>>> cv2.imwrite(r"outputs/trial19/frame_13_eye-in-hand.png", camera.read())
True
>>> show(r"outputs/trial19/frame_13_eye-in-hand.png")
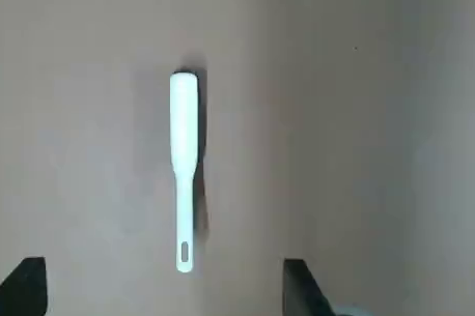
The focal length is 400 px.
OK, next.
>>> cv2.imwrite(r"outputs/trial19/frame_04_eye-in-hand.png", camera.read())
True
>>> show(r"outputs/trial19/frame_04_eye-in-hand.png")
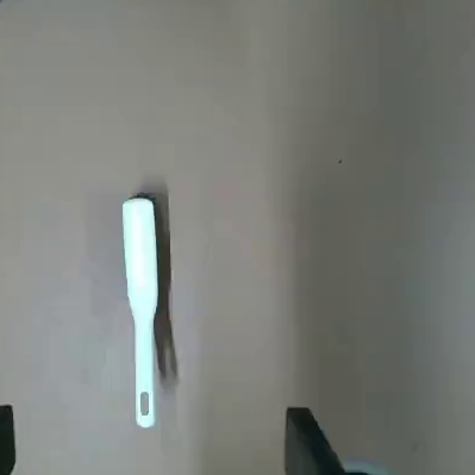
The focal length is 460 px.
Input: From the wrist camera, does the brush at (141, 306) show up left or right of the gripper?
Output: Left.
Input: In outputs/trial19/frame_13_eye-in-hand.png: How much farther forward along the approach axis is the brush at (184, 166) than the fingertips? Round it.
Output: 16 inches.
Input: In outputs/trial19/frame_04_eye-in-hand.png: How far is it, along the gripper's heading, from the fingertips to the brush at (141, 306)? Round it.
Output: 16 inches.
